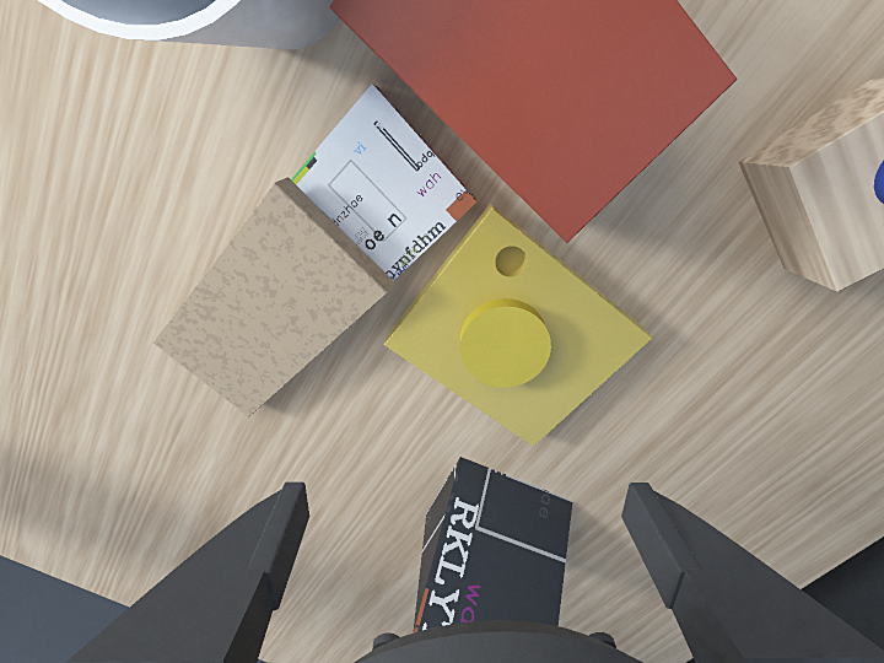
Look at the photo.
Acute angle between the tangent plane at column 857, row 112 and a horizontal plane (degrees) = 90°
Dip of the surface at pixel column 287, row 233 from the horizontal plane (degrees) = 8°
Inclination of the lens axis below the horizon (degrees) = 65°
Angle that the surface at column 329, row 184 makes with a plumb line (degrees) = 90°
